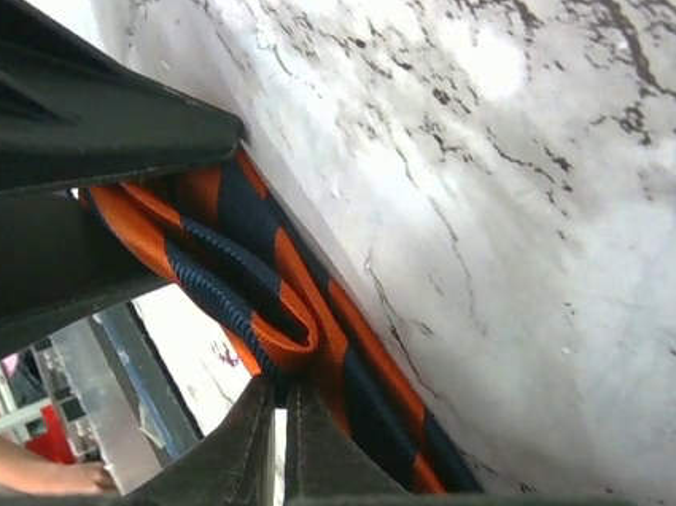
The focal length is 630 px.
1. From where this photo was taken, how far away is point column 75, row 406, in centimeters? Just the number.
81.2
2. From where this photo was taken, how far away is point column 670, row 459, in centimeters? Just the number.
8.0
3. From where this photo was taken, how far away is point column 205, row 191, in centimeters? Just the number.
15.5
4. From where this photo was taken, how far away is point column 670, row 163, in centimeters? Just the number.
6.9
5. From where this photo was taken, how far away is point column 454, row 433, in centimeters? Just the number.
11.9
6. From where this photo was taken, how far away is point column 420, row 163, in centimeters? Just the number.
10.2
